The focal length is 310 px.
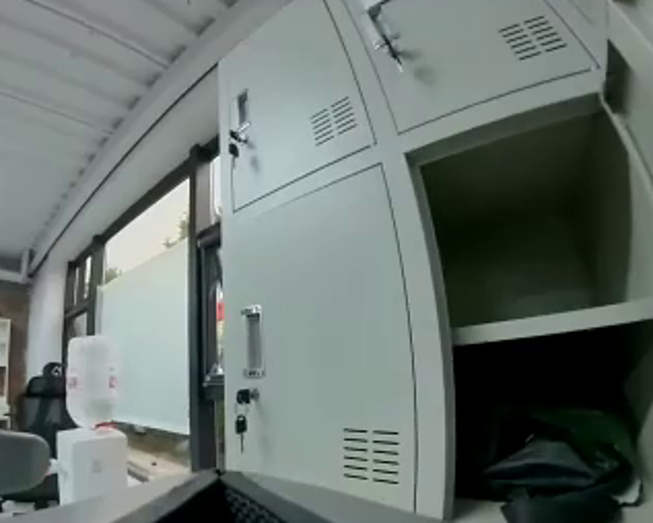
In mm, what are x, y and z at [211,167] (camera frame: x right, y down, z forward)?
(-727, -645, 1973)

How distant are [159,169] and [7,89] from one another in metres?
1.23

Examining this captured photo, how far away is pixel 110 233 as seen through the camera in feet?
8.77

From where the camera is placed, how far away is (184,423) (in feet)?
5.08

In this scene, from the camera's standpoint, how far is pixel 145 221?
93.26 inches

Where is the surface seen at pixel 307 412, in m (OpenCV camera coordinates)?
(-0.016, 0.194, 0.378)

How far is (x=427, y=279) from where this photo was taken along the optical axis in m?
0.36

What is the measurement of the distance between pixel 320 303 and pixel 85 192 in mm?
2860

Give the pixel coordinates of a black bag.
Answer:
(565, 474)

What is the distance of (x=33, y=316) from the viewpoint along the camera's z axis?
297.7 cm

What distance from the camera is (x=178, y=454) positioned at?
5.450ft

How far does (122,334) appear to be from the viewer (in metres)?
2.14

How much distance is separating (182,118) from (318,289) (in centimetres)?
182.0

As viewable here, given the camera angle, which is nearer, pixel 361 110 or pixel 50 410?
pixel 361 110

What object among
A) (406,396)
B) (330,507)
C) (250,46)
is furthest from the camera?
(250,46)

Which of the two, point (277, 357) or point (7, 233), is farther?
point (7, 233)

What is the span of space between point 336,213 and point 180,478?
0.39 m

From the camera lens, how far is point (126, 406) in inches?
75.19
